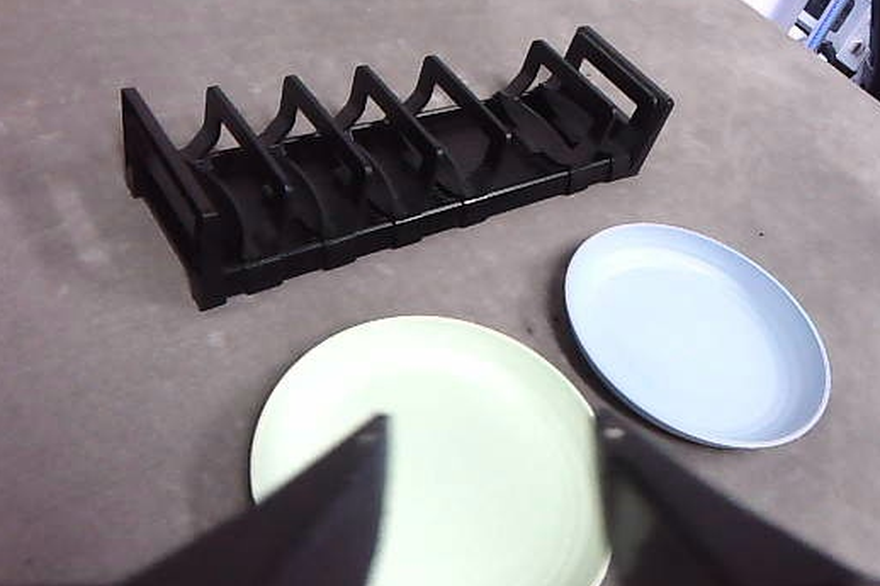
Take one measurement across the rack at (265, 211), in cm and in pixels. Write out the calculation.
Real size: about 40.3 cm
Opposite edges: (146, 201), (658, 132)
Apparent size = sqrt((658 - 146)^2 + (201 - 132)^2) = 517 px
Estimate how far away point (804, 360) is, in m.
0.571
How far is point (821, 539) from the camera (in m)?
0.478
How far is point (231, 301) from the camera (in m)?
0.477
